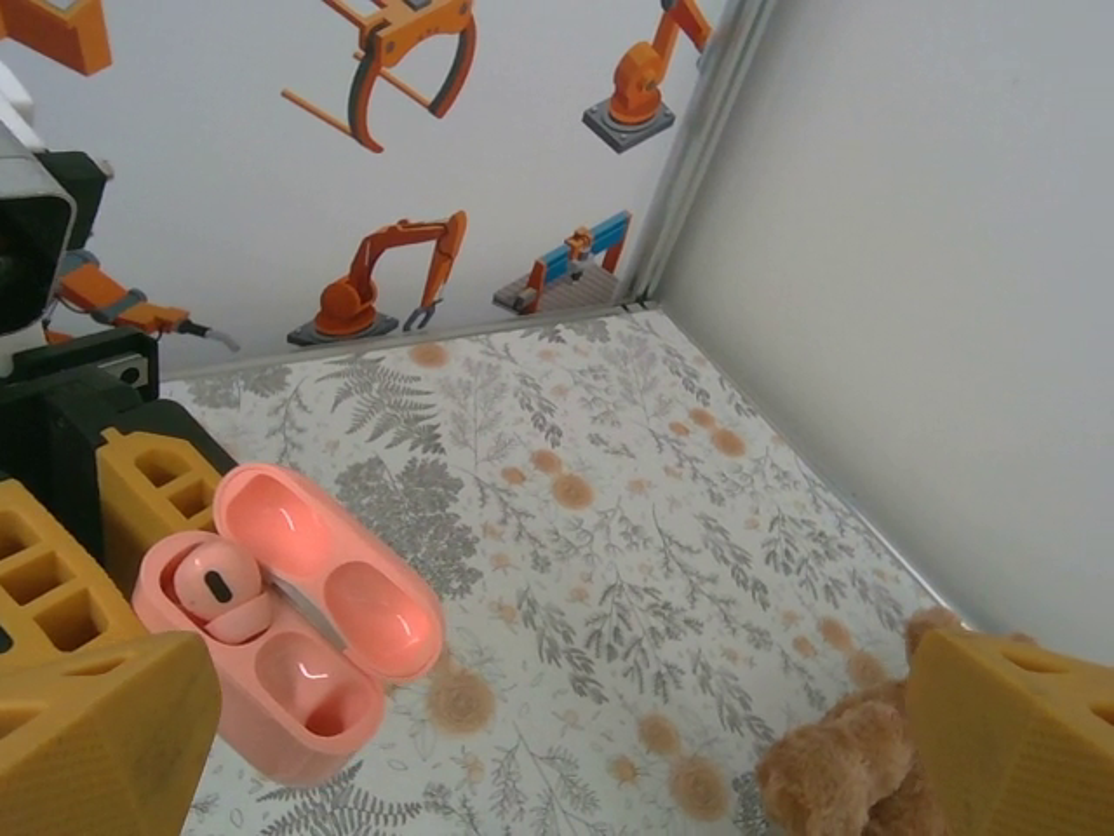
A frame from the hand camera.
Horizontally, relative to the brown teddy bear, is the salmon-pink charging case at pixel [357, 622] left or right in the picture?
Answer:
left
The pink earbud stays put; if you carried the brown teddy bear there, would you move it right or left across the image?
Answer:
left
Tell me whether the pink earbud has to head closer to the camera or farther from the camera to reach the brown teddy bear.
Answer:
farther
